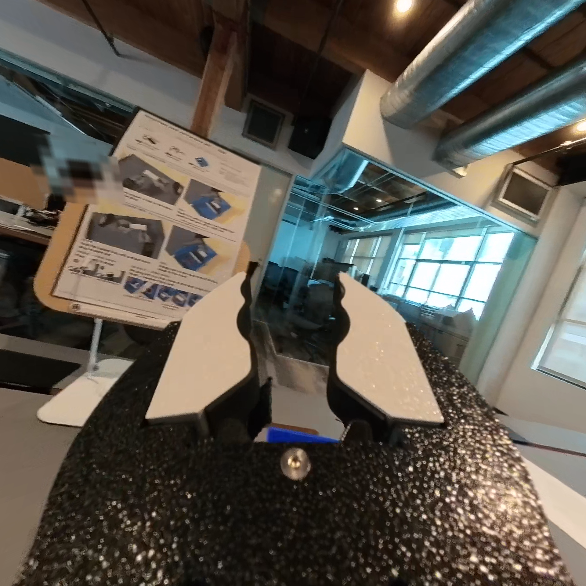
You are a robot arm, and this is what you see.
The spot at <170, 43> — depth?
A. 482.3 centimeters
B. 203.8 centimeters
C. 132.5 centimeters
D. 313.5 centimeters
D
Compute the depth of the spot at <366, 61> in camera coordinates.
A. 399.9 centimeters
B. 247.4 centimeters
B
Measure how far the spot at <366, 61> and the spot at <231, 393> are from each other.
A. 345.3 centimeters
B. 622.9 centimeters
A
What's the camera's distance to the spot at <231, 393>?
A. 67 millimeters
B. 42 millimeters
A
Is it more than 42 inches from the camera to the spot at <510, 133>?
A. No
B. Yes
B
